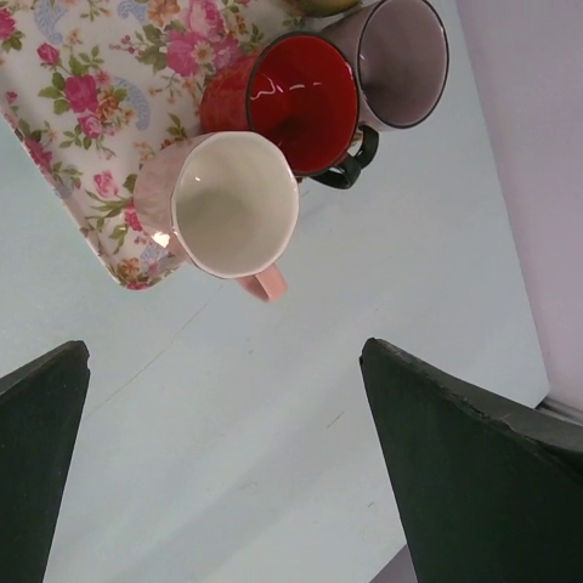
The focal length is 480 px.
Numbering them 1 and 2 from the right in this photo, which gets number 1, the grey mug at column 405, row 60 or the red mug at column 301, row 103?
the grey mug
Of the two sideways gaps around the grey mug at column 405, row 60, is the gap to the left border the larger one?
yes
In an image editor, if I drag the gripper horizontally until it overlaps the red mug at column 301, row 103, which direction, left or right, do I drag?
right
